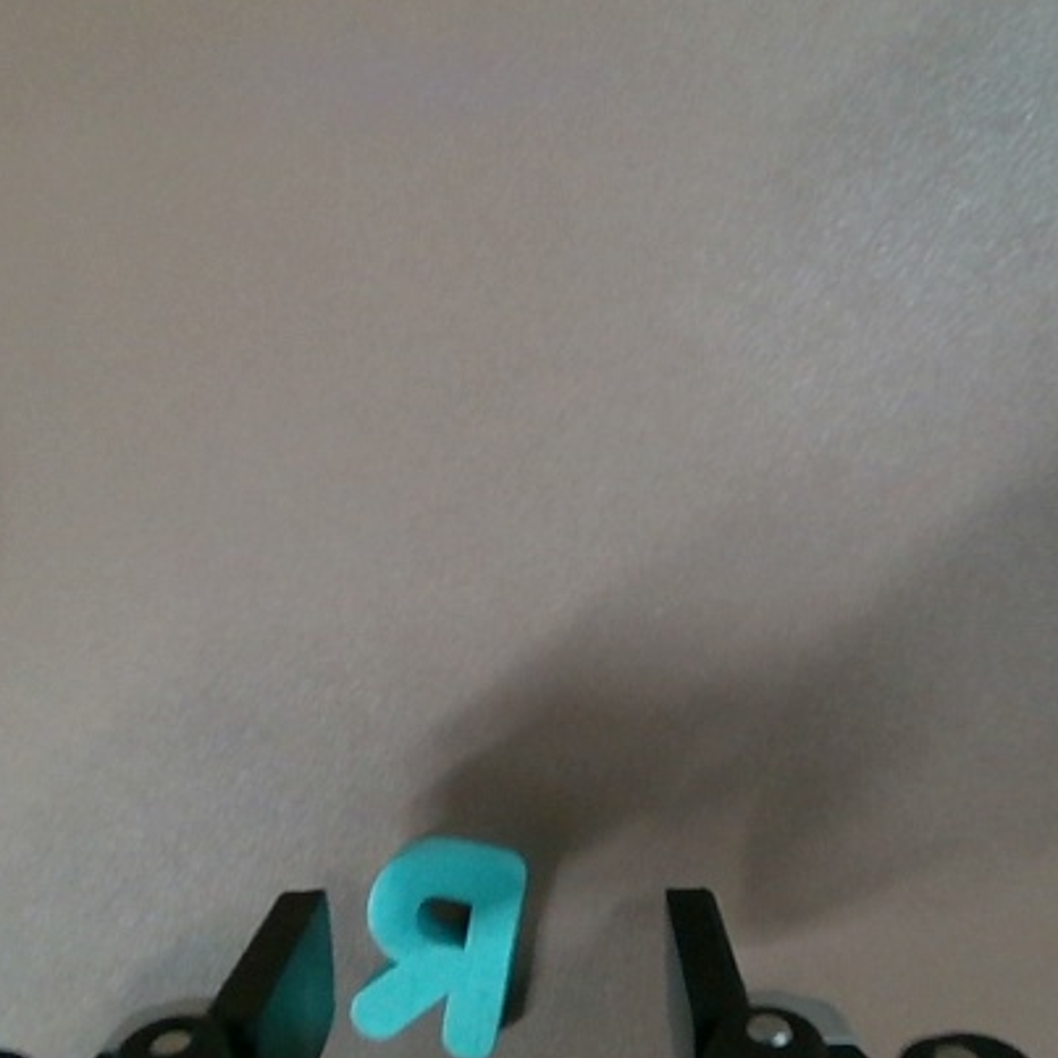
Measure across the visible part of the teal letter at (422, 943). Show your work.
Real size ≈ 2.3 cm
Edge pixels: (373, 935), (510, 958)
Size in pixels = √((510 - 373)² + (958 - 935)²) = 139 px
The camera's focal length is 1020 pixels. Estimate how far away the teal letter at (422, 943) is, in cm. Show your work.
Depth = focal length × real size / size in pixels = 1020 × 2.3 / 139 = 16.9 cm
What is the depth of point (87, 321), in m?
0.182
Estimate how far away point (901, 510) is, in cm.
16.4
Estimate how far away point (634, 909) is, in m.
0.173
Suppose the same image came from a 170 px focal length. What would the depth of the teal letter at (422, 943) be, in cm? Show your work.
Depth = focal length × real size / size in pixels = 170 × 2.3 / 139 = 2.8 cm
